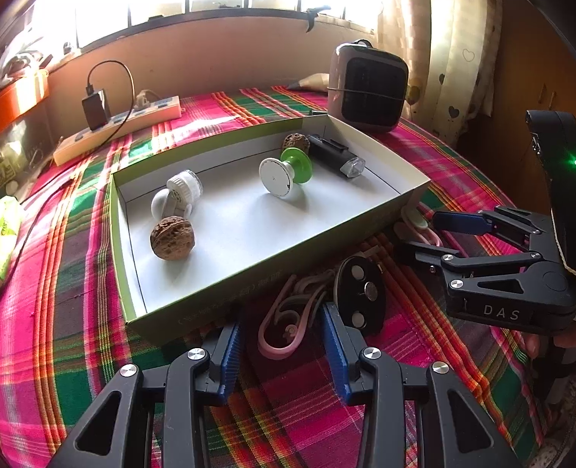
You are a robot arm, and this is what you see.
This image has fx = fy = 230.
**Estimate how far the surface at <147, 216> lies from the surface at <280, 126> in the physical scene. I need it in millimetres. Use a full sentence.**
A straight line from the surface at <280, 126> to the surface at <147, 216> would be 157 mm long.

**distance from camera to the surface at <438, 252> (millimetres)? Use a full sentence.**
From the lens, the surface at <438, 252> is about 126 mm away.

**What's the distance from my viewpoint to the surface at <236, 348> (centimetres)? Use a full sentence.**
The surface at <236, 348> lies at roughly 8.9 cm from the camera.

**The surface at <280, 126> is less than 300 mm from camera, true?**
Yes.

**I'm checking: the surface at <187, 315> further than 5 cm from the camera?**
Yes.

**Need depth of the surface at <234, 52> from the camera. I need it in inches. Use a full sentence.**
From where the picture was taken, the surface at <234, 52> is about 16.7 in away.

